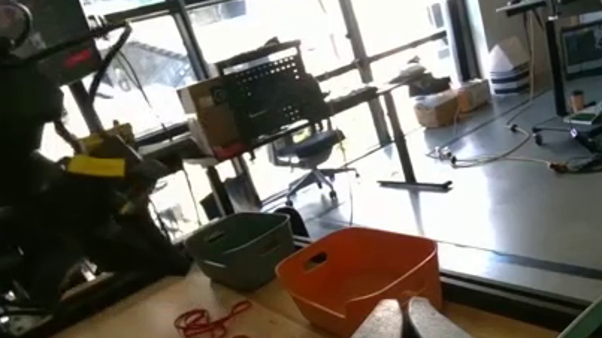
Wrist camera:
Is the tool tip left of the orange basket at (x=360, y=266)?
No.
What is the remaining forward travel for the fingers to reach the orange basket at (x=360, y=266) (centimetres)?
37.7 cm.
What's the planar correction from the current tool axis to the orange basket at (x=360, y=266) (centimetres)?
Left: 1.3 cm and down: 15.5 cm.
